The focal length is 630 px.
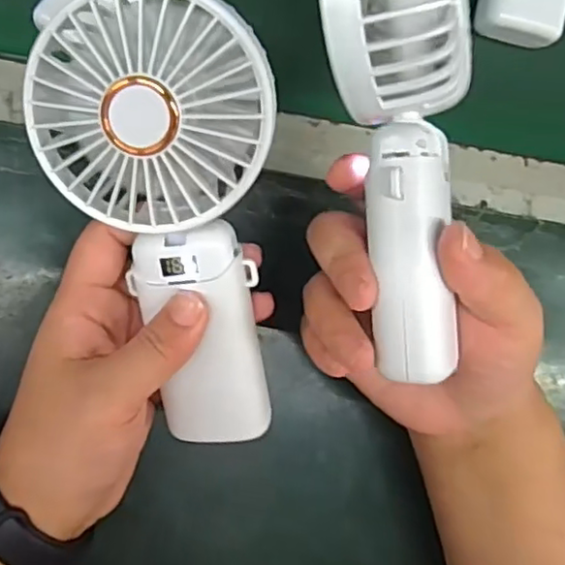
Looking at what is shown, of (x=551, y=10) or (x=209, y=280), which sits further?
(x=551, y=10)

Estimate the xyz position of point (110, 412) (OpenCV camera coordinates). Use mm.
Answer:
(-61, 45, 220)

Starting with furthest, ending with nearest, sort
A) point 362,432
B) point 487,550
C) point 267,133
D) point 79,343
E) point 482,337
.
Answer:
1. point 362,432
2. point 487,550
3. point 482,337
4. point 79,343
5. point 267,133

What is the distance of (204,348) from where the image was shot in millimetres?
251

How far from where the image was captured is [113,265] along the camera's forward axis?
247 mm

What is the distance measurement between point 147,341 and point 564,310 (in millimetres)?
246

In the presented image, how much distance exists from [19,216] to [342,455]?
20.3 centimetres

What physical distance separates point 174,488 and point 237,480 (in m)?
0.032

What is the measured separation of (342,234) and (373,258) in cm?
2.0

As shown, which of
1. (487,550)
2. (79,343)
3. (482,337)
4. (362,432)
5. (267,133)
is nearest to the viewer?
(267,133)

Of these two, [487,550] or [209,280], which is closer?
[209,280]

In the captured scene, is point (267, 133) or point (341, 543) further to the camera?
point (341, 543)

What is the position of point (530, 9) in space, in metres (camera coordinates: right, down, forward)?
(0.132, -0.150, 0.352)

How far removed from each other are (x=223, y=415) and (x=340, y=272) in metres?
0.079

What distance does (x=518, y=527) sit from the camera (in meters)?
0.292

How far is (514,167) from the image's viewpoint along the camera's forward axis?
37.0cm

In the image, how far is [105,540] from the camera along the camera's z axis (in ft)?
0.992

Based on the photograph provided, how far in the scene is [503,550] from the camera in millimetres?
301

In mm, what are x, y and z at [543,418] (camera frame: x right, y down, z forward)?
(105, 54, 291)

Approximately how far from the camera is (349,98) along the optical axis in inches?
9.09

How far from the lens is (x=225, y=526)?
12.60 inches

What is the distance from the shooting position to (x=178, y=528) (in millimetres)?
309

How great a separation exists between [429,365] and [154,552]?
164 mm
